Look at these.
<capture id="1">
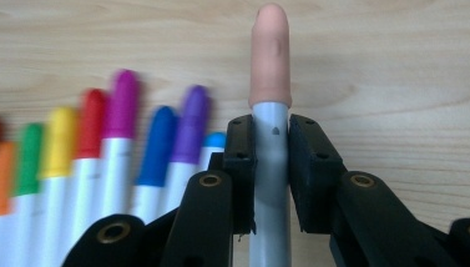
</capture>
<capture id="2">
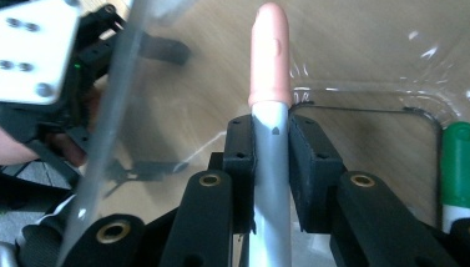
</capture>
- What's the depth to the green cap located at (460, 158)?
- It's roughly 14.2 cm from the lens.
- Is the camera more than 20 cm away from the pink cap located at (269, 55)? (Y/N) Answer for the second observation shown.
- N
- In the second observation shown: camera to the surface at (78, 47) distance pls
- It's 19.4 cm away.
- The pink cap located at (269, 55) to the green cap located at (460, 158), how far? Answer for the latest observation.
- It's about 12.3 cm.
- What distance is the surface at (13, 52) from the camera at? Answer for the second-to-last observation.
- Depth: 22.1 cm.
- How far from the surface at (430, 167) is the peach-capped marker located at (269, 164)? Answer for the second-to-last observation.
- 9.6 cm or so.
